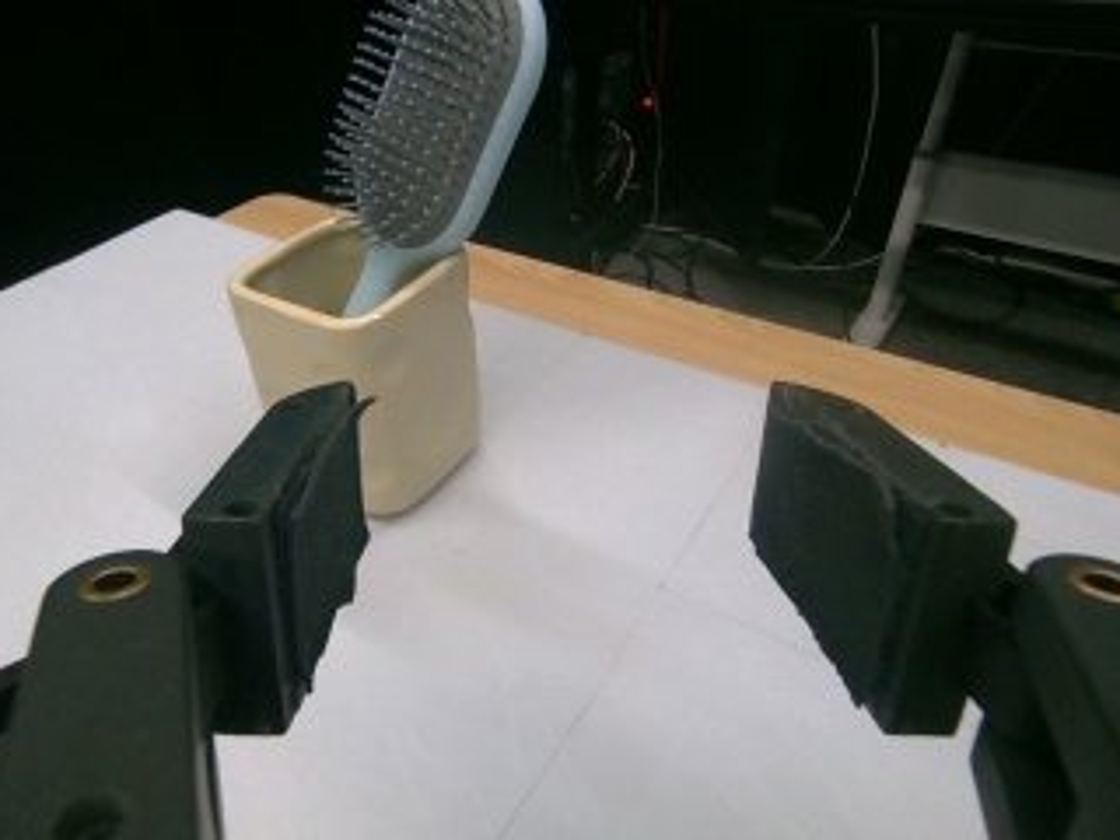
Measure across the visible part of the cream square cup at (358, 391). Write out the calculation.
True size ≈ 13.3 cm
Opposite edges: (343, 223), (369, 513)
Apparent size = √((369 − 343)² + (513 − 223)²) = 291 px
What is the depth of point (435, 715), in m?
0.273
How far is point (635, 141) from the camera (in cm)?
196.6
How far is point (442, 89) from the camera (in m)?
0.294
